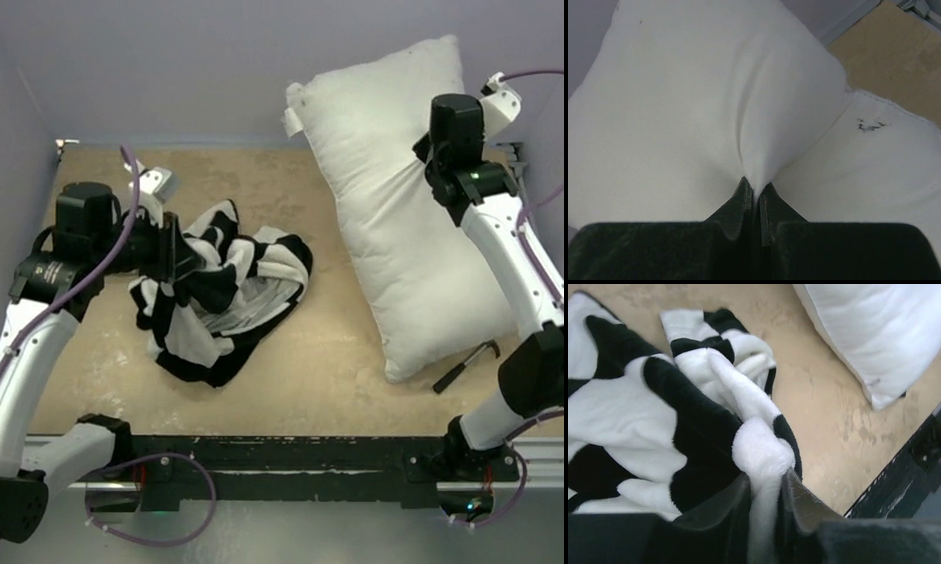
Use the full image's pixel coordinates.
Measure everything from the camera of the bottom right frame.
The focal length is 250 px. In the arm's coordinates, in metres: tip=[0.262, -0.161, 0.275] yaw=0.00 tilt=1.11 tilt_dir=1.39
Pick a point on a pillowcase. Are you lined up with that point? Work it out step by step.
Pillowcase: pixel (887, 333)
Going straight down, the gripper lands at: (769, 467)
Error right in the image: about 0.232 m
Error up in the image: about 0.223 m
Image right, in the arm's axes = (cos(yaw), sin(yaw)) = (cos(0.00), sin(0.00)) = (1.000, 0.000)
Image up, in the arm's axes = (-sin(yaw), cos(yaw)) = (0.000, 1.000)
Move = error right * image right + error up * image up = 0.232 * (1.000, 0.000) + 0.223 * (0.000, 1.000) = (0.232, 0.223) m
Target = tip + move = (0.262, -0.161) + (0.232, 0.223) = (0.494, 0.062) m
Distance to move = sqrt(0.232^2 + 0.223^2) = 0.322 m
Lined up (within 0.02 m)? 0.322 >= 0.02, so no
